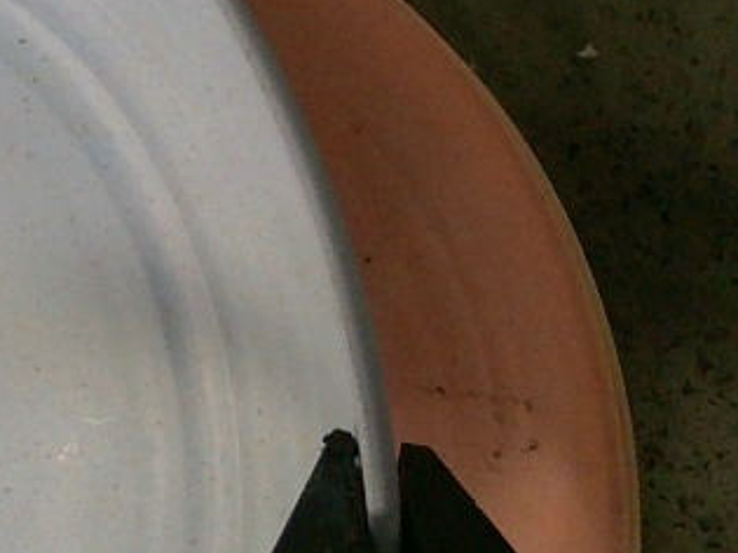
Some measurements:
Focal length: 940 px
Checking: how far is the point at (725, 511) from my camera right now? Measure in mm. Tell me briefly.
Roughly 157 millimetres from the viewpoint.
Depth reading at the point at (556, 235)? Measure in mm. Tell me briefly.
149 millimetres or so.
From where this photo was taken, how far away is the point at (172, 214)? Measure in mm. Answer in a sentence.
It's roughly 120 millimetres from the lens.
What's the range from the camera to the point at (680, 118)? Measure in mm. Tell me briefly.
About 161 millimetres.
